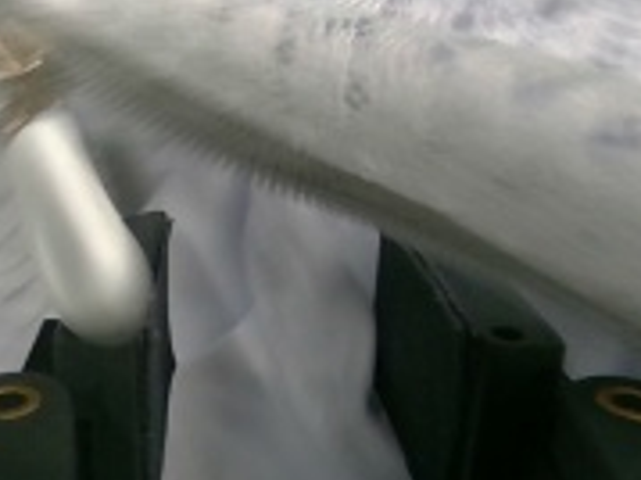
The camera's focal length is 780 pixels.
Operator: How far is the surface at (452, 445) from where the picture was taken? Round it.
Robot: Roughly 3 inches.
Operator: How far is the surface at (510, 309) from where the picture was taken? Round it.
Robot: Roughly 3 inches.
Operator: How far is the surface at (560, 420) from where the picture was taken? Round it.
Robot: Roughly 3 inches.
